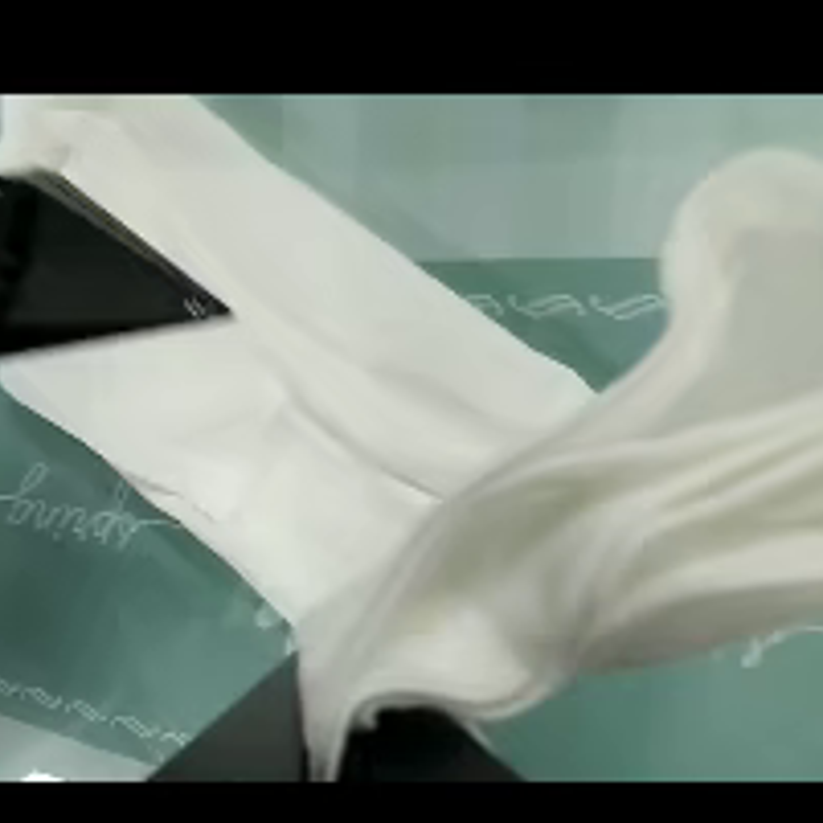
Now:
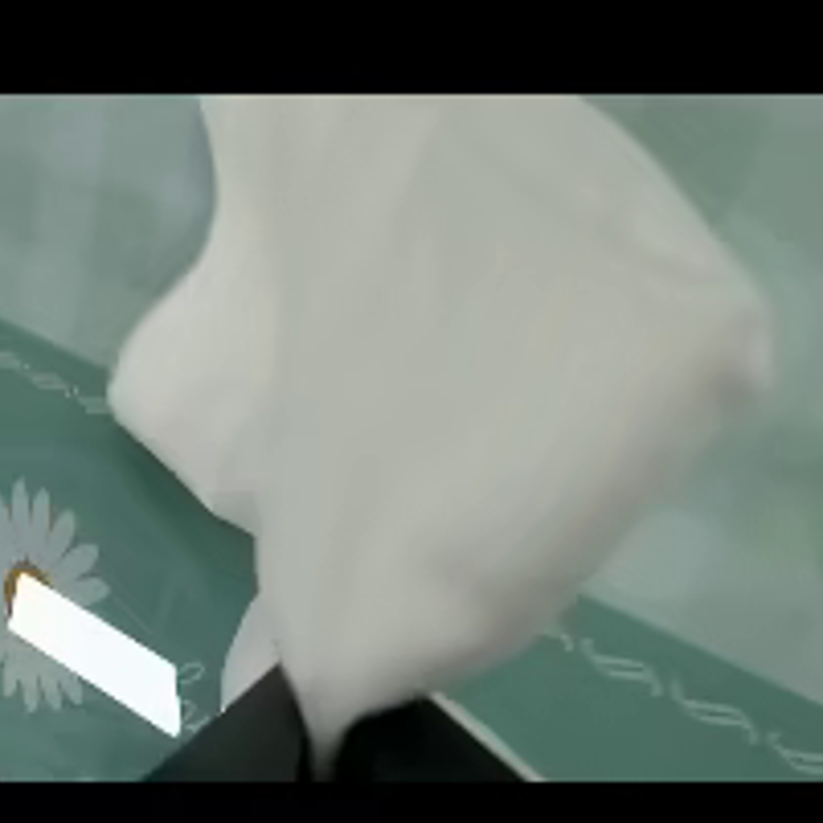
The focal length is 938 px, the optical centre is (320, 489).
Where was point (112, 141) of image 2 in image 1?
out of view
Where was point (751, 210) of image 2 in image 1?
out of view
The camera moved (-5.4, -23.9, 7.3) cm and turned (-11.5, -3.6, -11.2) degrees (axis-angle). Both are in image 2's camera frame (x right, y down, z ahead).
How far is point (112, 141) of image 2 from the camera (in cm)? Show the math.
Same point in image 1: out of view, so can't triangulate
Estimated depth ≈ 44.0 cm
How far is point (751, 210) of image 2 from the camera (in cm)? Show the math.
Same point in image 1: out of view, so can't triangulate
Estimated depth ≈ 29.7 cm
